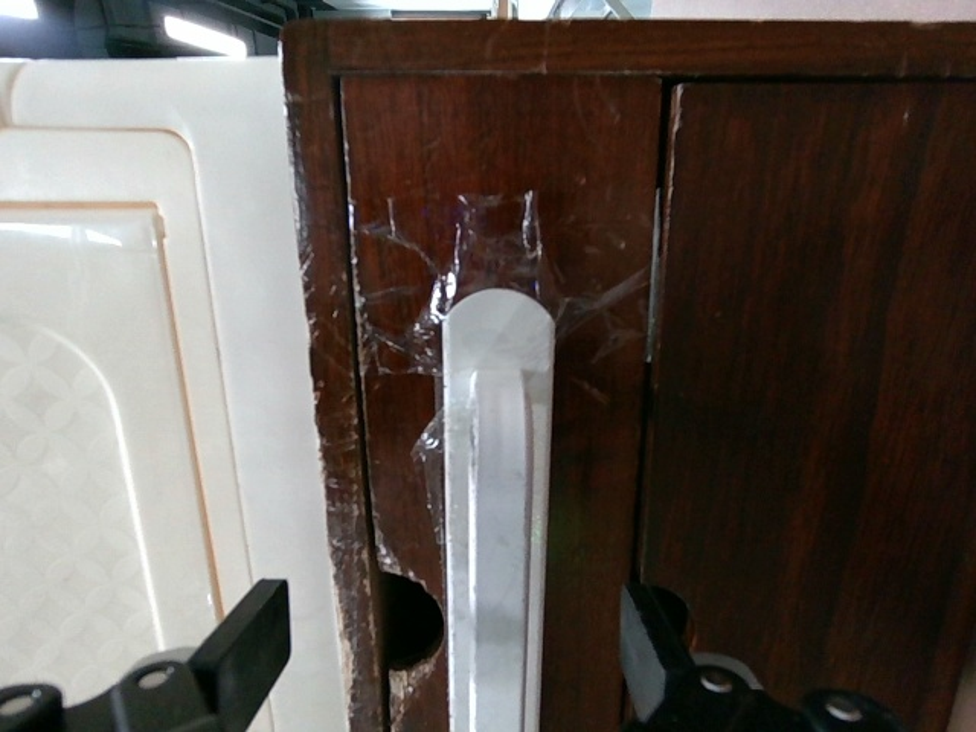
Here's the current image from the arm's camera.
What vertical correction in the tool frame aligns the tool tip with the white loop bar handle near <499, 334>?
up 0.063 meters
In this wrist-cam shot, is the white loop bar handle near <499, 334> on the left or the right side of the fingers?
right
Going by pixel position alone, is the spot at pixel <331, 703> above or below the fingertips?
below
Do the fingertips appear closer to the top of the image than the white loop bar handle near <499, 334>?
no
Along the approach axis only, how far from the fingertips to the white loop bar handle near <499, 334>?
0.008 meters
